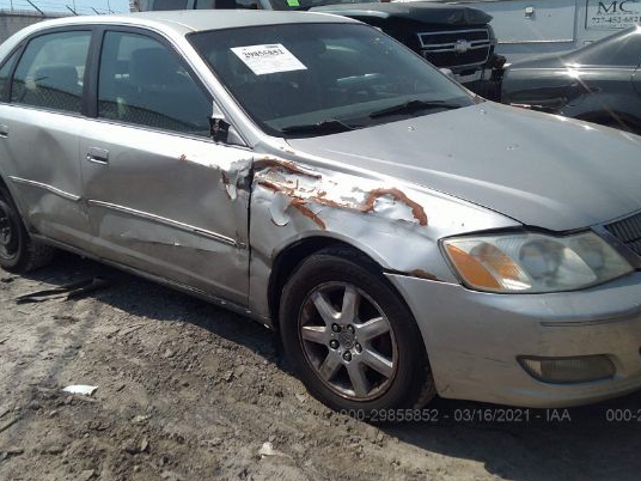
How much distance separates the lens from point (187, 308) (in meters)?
4.32

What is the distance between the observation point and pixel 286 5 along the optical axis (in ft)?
24.2

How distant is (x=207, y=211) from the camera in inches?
136

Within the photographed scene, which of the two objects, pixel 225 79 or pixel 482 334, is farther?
pixel 225 79

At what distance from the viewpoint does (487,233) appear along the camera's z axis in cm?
264

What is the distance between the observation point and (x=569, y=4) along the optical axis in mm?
9860

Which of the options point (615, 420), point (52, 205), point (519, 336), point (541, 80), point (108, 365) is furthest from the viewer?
point (541, 80)

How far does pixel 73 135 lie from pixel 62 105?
307 mm

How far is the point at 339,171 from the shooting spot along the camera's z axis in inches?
118

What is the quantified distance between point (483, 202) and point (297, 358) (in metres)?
1.08

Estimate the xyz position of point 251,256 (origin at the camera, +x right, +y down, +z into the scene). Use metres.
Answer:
(-0.30, 0.07, 3.30)

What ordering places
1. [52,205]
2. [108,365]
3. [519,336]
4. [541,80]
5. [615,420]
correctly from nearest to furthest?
[519,336] → [615,420] → [108,365] → [52,205] → [541,80]

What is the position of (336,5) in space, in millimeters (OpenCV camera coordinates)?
(165, -2403, 7644)

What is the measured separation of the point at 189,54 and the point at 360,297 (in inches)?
59.9

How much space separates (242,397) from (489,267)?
136 cm

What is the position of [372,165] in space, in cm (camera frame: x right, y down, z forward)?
(21, -30, 298)

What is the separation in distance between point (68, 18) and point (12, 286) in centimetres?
176

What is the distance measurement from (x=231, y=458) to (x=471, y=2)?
8575 mm

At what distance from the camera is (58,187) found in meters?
4.31

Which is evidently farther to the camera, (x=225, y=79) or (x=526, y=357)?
(x=225, y=79)

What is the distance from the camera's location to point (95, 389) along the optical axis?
3.51 metres

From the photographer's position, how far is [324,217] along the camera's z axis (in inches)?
116

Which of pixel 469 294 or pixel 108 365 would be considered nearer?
pixel 469 294
